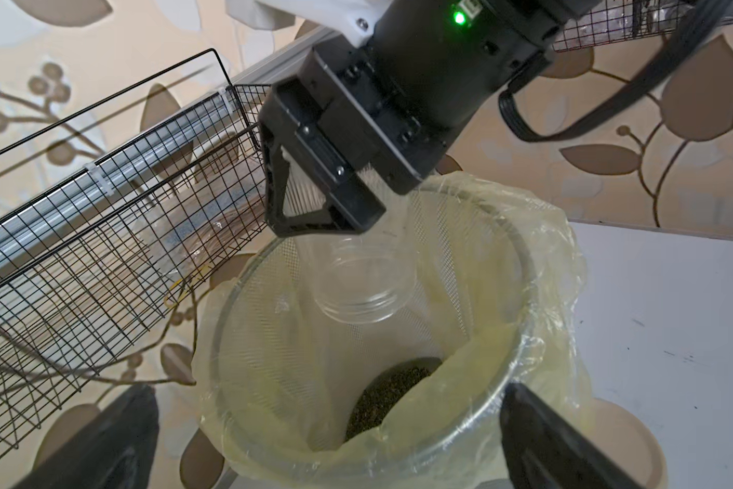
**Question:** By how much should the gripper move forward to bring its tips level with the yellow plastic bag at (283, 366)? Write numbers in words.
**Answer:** One hundred ninety millimetres

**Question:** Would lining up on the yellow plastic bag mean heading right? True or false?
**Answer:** False

